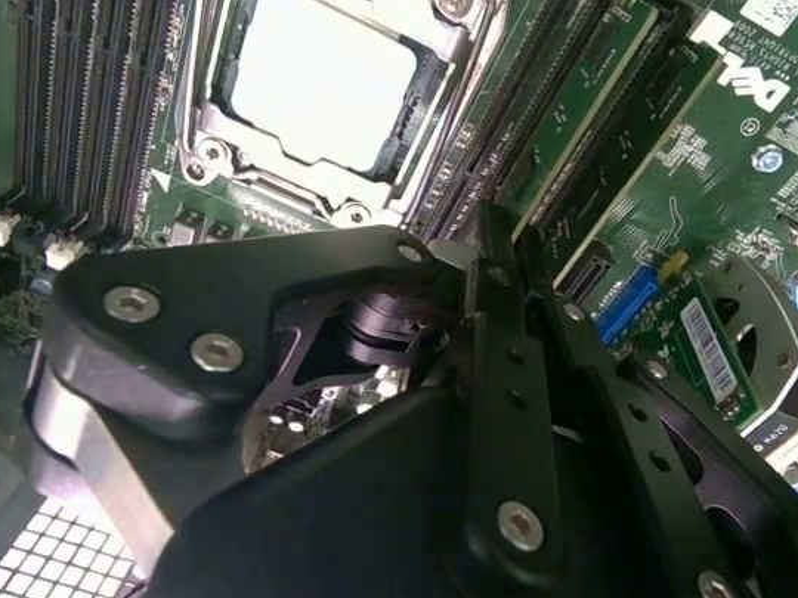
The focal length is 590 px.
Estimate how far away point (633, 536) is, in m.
0.07
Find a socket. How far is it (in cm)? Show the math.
Position in the image: (331, 80)
Opposite edges: (202, 57), (480, 85)
Size in pixels = √((480 − 202)² + (85 − 57)²) = 279 px
Actual size ≈ 7.6 cm
Depth = focal length × actual size ÷ size in pixels = 590 × 7.6 ÷ 279 = 16.1 cm
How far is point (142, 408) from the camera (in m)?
0.07
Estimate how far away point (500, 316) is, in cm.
11.2
